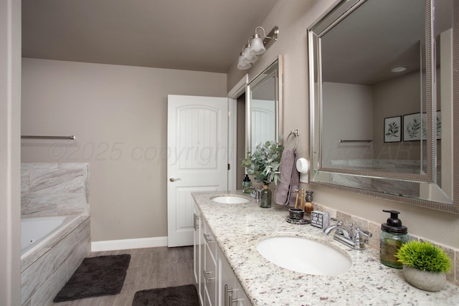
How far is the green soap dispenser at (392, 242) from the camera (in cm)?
73.8
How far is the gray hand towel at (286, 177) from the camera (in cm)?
141.6
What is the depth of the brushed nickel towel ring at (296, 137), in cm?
147.8
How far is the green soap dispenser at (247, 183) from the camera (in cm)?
223.0
